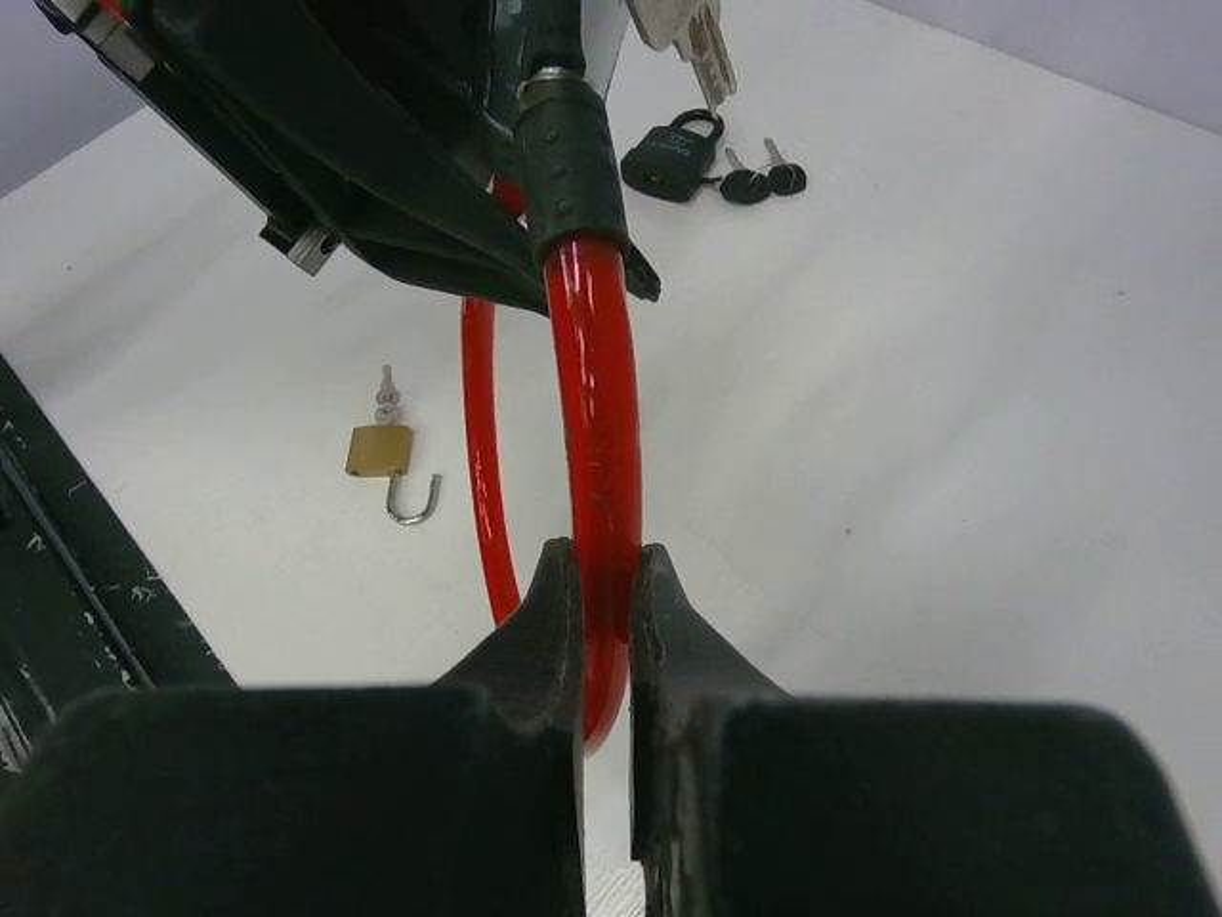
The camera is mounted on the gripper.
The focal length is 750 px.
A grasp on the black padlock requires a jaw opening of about 5.1 centimetres.
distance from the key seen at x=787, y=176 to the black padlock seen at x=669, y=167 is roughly 8.5 centimetres
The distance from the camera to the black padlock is 52.8 centimetres.
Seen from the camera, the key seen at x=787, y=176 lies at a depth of 53.0 centimetres.
